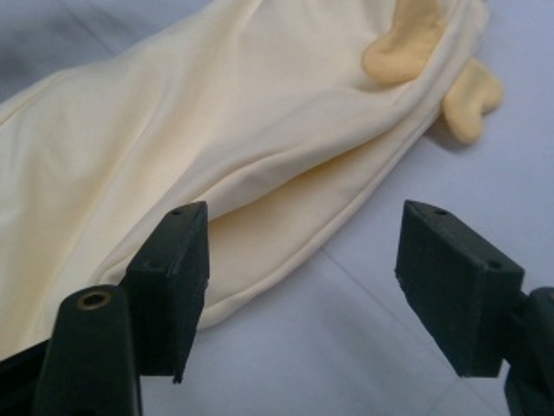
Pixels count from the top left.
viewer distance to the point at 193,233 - 8.4 cm
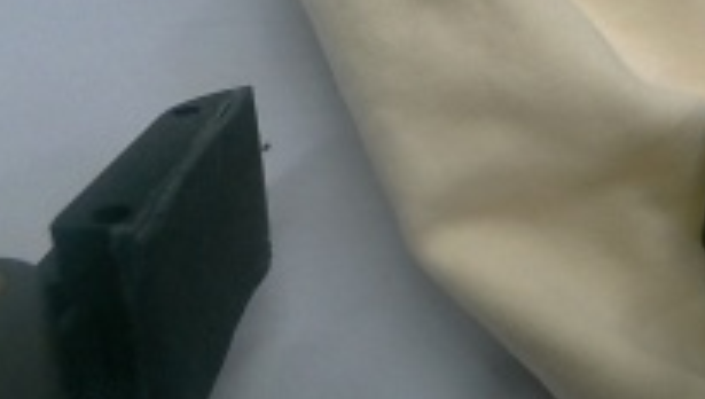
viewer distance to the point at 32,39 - 12.6 cm
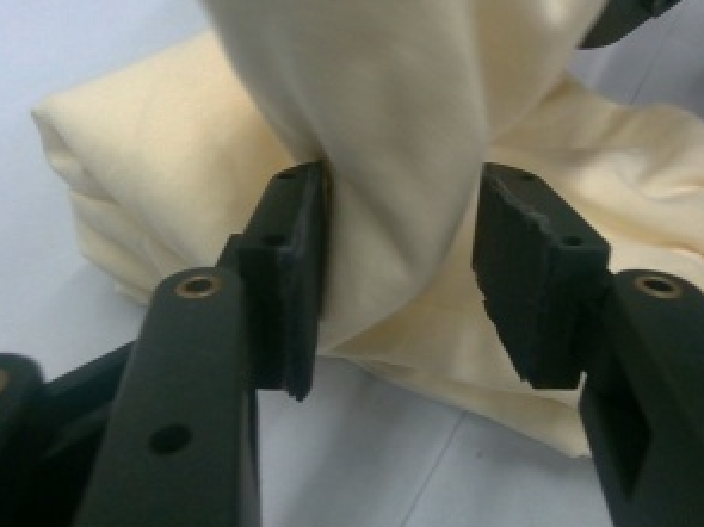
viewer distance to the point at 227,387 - 5.8 cm
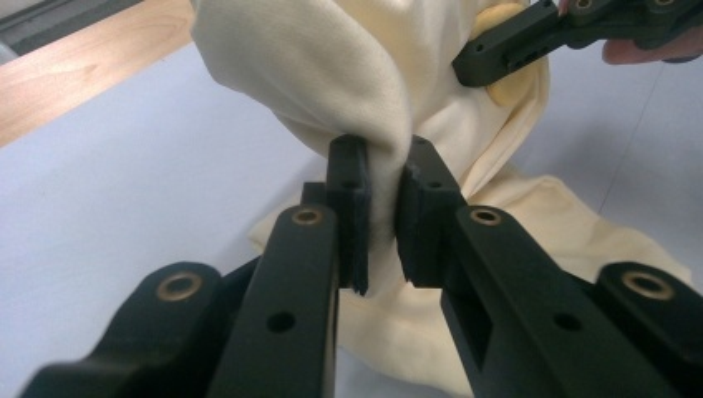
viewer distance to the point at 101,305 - 17.0 cm
